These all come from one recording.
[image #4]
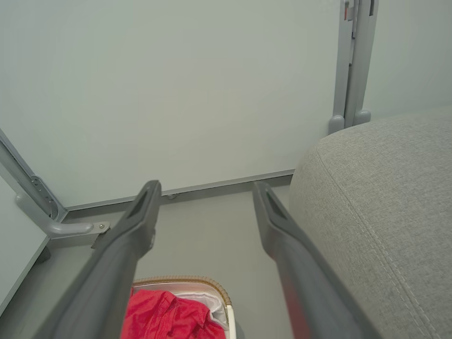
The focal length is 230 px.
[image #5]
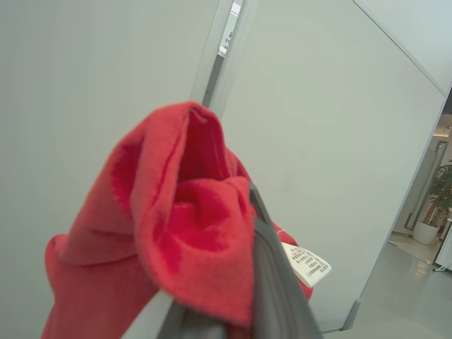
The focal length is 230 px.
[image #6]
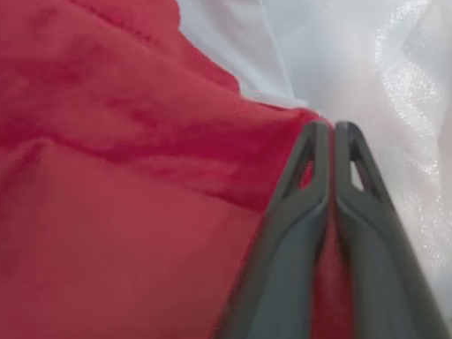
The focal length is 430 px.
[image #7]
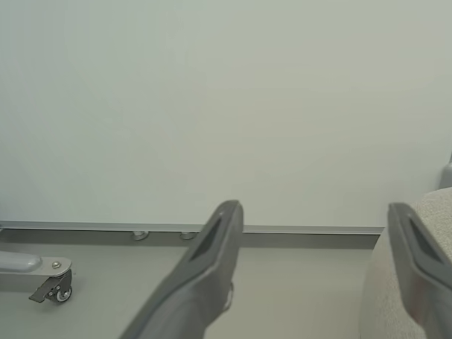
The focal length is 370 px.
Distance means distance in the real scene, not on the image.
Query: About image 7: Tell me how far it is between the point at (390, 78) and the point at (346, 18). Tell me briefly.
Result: That's roughly 12 cm.
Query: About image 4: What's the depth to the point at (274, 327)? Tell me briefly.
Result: Roughly 48 cm from the viewpoint.
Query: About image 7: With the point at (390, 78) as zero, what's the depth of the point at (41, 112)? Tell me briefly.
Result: It's 16 cm farther away.
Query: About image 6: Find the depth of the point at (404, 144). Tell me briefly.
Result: 16 cm from the camera.
